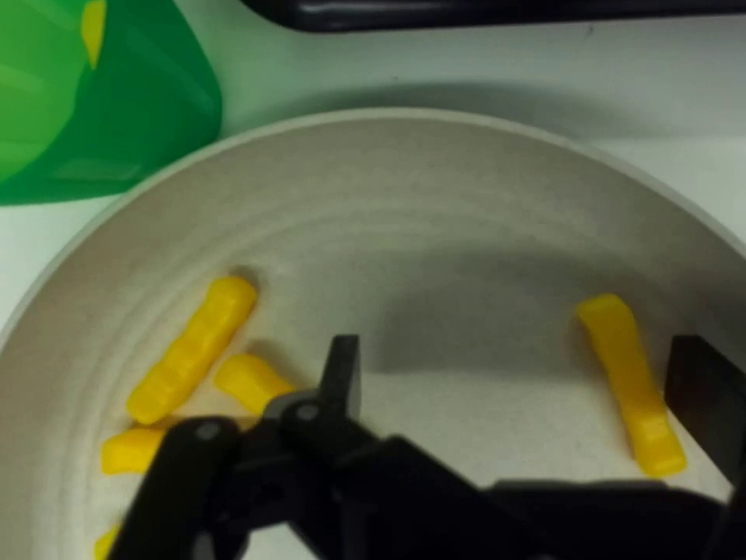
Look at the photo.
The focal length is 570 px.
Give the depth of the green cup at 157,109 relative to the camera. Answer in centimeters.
13.5cm
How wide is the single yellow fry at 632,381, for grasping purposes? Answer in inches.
0.5in
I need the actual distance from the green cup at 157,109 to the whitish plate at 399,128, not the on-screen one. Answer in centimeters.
5.8cm
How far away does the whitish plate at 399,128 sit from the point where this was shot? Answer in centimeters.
14.4cm
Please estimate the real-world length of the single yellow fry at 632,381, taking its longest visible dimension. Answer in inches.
2.2in
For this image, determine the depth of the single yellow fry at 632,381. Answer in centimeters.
16.4cm
